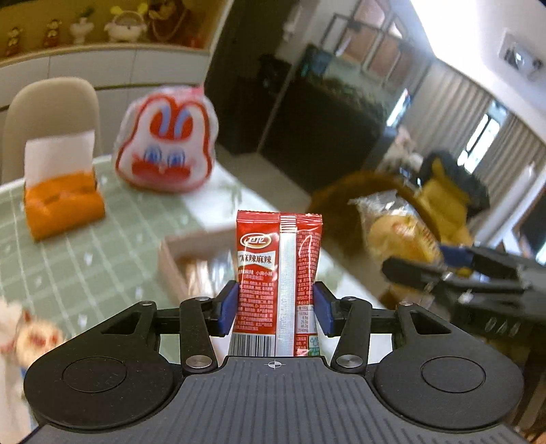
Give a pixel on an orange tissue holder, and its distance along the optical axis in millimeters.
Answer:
(61, 202), 305 millimeters

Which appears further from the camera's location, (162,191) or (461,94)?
(461,94)

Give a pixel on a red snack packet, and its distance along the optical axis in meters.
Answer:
[278, 266], 0.147 meters

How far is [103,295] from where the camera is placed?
0.294 m

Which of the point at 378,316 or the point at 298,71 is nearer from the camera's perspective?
the point at 378,316

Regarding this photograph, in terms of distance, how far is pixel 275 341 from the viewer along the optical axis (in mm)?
132

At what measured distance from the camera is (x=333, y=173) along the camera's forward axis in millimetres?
2081

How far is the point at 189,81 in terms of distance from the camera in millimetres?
1180

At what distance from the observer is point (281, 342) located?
132 millimetres

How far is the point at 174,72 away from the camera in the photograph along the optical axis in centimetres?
107.7

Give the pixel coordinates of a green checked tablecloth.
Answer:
[85, 246]

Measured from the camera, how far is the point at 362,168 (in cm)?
189.8

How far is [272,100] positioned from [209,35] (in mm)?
1221

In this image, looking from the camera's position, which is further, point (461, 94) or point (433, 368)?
point (461, 94)

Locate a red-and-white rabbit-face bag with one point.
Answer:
(167, 140)

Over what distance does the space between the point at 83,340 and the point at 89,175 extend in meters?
0.406

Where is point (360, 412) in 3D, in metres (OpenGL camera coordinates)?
(0.019, -0.040, -0.042)

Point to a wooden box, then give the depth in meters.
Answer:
(191, 260), 0.380 meters

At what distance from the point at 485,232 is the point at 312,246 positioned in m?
4.442

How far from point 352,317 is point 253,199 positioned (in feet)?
1.653

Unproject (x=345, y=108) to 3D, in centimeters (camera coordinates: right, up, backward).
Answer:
(56.9, 93.0, -182.4)

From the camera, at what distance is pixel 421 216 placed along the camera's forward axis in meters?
0.693
